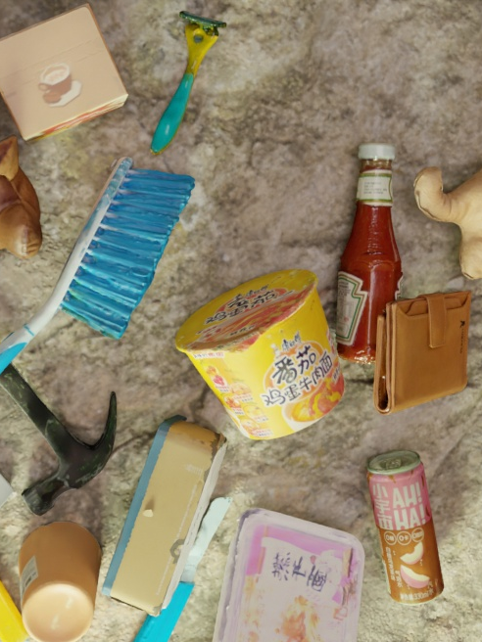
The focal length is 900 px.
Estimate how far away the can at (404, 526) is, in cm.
90.3
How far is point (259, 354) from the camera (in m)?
0.76
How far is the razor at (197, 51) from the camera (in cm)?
80.4
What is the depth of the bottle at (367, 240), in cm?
85.2
